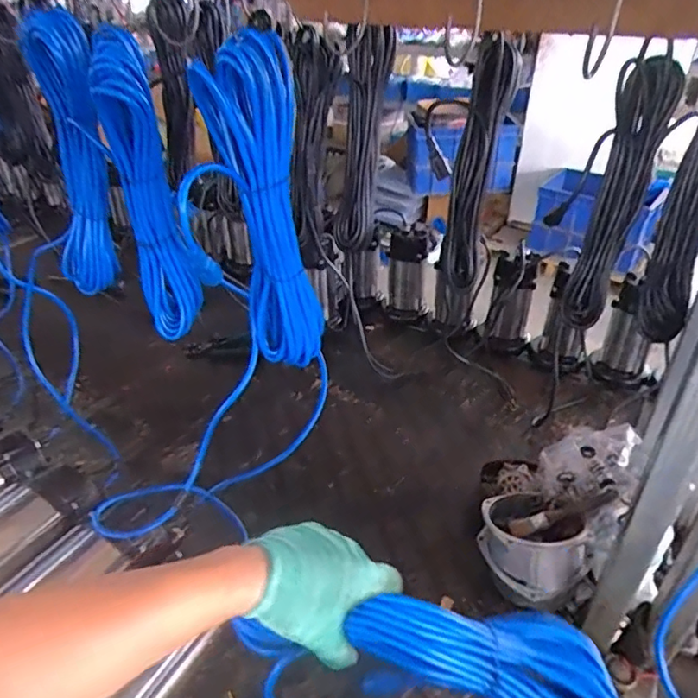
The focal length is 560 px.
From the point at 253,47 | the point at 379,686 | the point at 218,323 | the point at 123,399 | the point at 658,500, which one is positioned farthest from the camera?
the point at 218,323

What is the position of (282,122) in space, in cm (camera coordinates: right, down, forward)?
(-6.2, -21.2, 52.2)

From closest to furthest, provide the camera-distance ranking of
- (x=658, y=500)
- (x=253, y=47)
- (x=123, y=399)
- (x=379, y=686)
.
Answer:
(x=253, y=47), (x=658, y=500), (x=379, y=686), (x=123, y=399)

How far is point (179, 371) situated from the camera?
1.21 meters

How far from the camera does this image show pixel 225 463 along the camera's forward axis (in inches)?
39.76

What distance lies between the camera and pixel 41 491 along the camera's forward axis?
771 millimetres

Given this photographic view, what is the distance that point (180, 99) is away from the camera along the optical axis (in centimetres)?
107.4

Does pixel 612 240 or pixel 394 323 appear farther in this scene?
pixel 394 323

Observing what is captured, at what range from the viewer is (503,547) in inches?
28.90

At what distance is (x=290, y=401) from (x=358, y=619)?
0.68 metres

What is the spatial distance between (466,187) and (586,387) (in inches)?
23.27

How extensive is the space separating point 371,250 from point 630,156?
0.73 m

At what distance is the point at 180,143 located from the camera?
103.7 cm

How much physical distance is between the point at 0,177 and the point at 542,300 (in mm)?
1591

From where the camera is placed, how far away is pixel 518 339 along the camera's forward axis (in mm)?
1233

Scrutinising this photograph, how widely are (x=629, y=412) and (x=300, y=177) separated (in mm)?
749

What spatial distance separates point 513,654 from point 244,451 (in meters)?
0.64

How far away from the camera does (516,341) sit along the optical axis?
4.058ft

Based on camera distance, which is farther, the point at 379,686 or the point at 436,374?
the point at 436,374

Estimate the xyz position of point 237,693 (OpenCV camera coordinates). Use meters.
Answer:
(-0.136, 0.419, 0.679)

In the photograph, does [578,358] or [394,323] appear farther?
[394,323]

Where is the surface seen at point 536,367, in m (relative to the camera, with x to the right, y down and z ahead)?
(0.397, 0.039, 1.183)

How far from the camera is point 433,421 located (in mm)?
1092
